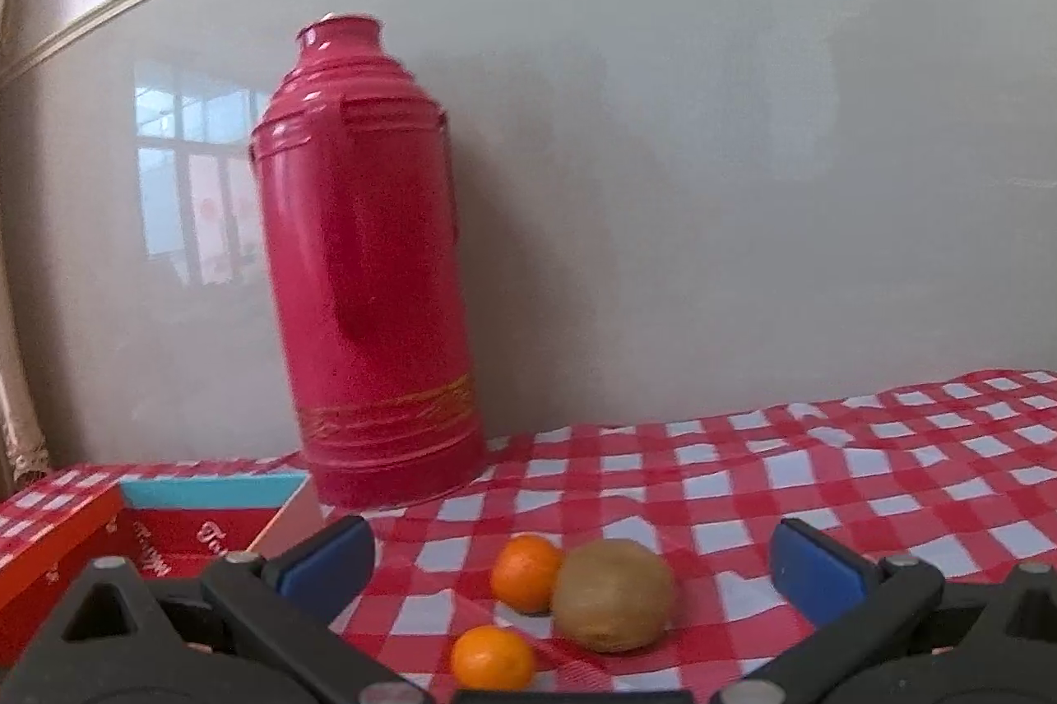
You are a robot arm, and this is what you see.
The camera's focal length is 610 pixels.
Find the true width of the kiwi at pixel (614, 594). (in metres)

0.052 m

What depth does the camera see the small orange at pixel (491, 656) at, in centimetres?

21.6 cm

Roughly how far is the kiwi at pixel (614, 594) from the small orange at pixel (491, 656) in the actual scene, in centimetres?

5.6 cm

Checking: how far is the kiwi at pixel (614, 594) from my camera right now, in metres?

0.237 m

